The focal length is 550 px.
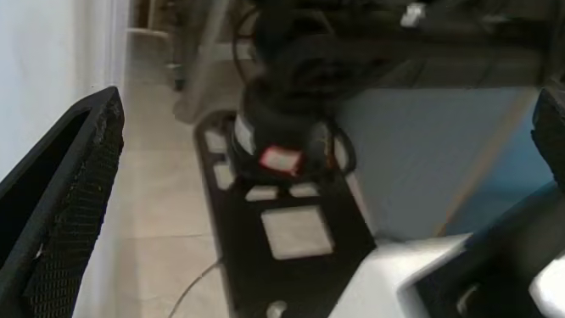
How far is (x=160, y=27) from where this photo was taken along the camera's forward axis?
75.67 inches

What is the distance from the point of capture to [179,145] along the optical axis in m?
1.819

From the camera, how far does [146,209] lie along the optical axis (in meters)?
1.616

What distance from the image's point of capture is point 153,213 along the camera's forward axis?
5.309 feet

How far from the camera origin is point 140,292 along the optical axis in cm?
144.4
